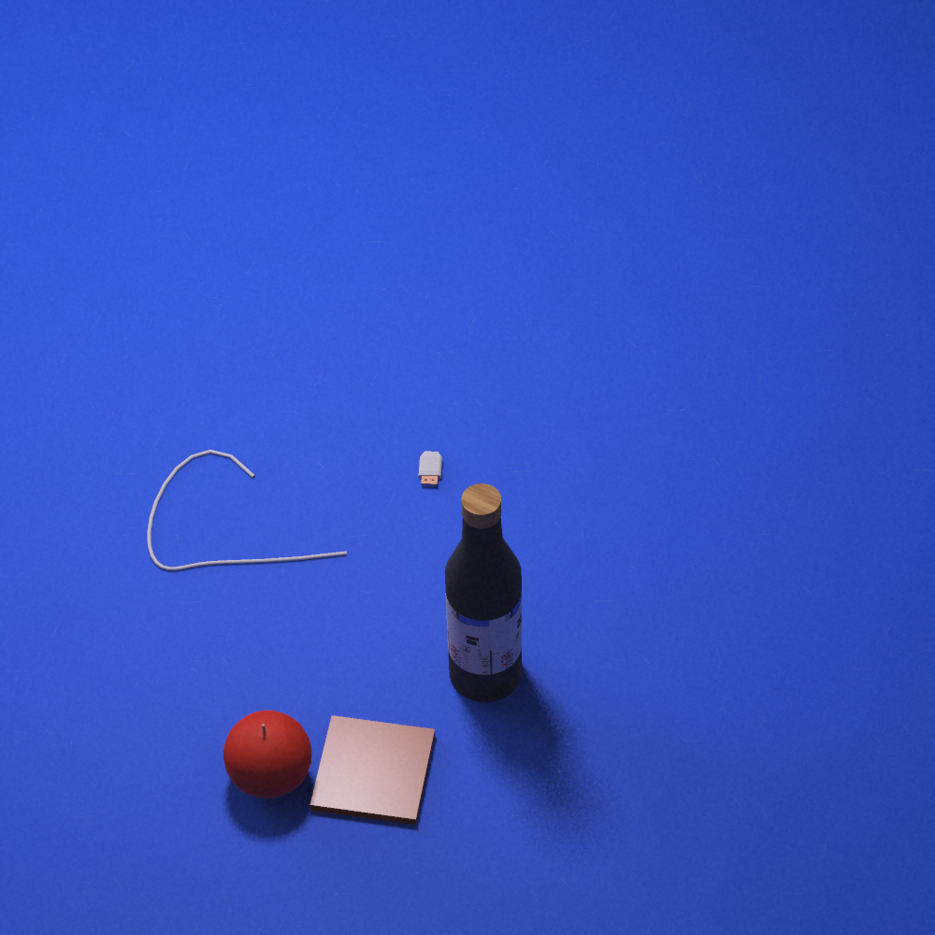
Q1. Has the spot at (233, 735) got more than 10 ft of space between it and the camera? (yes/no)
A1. No

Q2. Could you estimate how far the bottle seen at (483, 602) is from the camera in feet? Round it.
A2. 7

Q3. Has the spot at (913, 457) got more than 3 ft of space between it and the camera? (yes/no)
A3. Yes

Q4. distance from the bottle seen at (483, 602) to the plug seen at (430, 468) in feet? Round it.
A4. 1

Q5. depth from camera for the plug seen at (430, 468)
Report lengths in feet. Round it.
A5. 7

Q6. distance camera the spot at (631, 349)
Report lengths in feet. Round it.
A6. 8

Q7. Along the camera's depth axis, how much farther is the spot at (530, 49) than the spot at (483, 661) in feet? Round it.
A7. 2

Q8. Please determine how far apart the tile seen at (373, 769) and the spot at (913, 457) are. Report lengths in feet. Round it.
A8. 2

